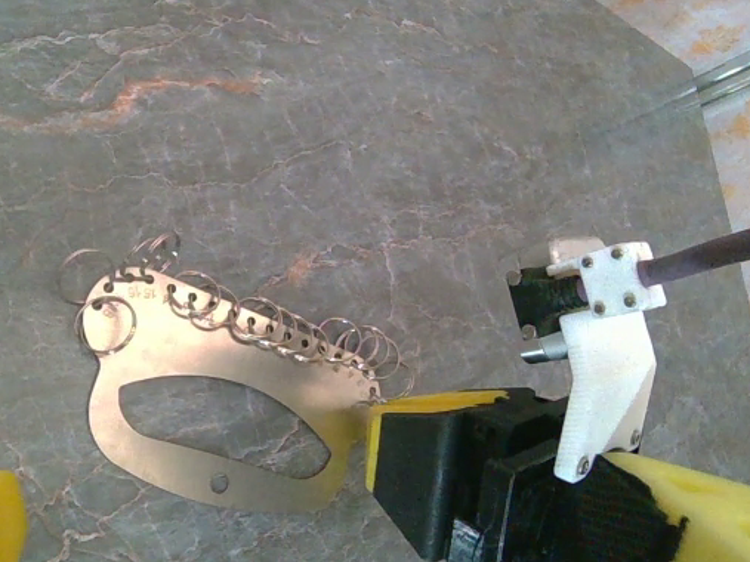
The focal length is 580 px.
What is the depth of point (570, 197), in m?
0.453
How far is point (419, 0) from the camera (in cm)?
40.8
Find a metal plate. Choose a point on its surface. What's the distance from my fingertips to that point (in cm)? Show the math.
Where the fingertips would meet: at (301, 485), depth ≈ 9.4 cm
Metal plate: at (323, 394), depth ≈ 27.9 cm
Ahead = object depth - fingertip depth = 27.9 - 9.4 = 18.5 cm
Right of the fingertips ≈ 1.3 cm
Down from the fingertips ≈ 2.4 cm
Total distance = sqrt(ahead^2 + right^2 + down^2) = sqrt(18.5^2 + 1.3^2 + 2.4^2) = 18.7 cm
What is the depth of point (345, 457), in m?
0.277
